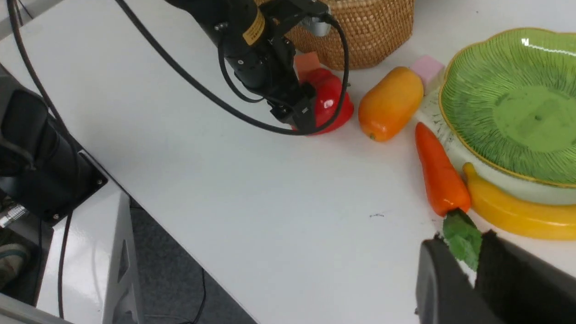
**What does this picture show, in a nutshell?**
It shows a black robot arm working at a white table set with colourful produce-like items, a woven basket and a green plate.

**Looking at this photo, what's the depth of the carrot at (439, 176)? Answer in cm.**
around 46.6 cm

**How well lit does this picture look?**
Brightly and evenly lit

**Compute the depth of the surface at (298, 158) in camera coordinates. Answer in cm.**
around 55.8 cm

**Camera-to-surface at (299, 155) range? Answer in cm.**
around 56.0 cm

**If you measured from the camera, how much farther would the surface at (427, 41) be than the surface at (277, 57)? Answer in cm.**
around 19.5 cm

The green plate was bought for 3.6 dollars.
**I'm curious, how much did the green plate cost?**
3.6 dollars

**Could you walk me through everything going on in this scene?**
A black robotic arm with cables reaches over a white table, its gripper close to a round red object beside a woven basket. To the right are an orange-yellow mango-like item, a carrot with a green top, a yellow banana-like item and a green plate. Dark gripper fingers show at the bottom right, and a dark grey floor is visible past the table's edge.

